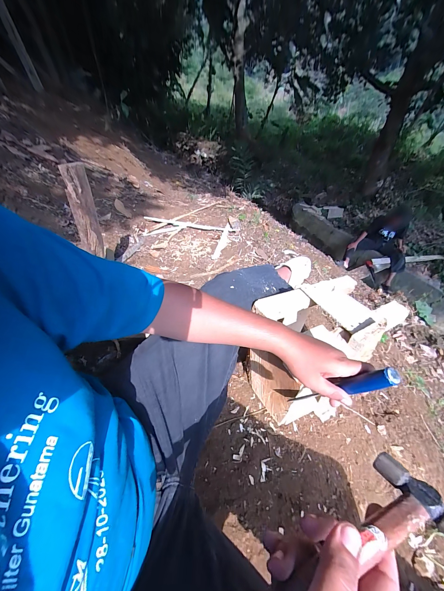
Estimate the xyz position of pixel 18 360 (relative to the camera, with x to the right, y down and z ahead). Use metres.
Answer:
(-0.165, 0.053, 0.192)

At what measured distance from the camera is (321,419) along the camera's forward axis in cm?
60.7

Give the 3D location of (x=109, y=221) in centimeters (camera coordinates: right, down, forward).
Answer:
(-60.2, -39.9, 126.8)

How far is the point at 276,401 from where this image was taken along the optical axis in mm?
542

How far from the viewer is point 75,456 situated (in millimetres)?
210

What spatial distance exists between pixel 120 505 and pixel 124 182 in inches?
82.20

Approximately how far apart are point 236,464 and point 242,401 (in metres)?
0.14

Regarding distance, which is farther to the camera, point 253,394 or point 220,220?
point 220,220

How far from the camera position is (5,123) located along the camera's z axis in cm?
170.2

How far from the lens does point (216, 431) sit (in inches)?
22.55

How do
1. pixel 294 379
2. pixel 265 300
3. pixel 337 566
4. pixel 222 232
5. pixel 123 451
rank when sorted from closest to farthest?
pixel 337 566 → pixel 123 451 → pixel 294 379 → pixel 265 300 → pixel 222 232

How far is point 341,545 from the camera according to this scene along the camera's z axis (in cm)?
15.2

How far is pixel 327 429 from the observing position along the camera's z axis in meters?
0.61

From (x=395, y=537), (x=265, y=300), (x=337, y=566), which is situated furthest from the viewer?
(x=265, y=300)

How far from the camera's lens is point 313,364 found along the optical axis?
0.35 m

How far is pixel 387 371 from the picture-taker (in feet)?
1.00

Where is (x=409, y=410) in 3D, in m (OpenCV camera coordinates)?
(0.709, 0.434, 0.895)

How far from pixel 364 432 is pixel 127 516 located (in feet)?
2.08

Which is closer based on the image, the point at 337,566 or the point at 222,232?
the point at 337,566

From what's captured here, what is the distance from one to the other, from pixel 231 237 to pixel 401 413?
103.9cm

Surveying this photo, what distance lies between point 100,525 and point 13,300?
0.21m

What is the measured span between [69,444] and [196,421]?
0.22 meters

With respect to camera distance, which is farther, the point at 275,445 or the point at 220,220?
the point at 220,220
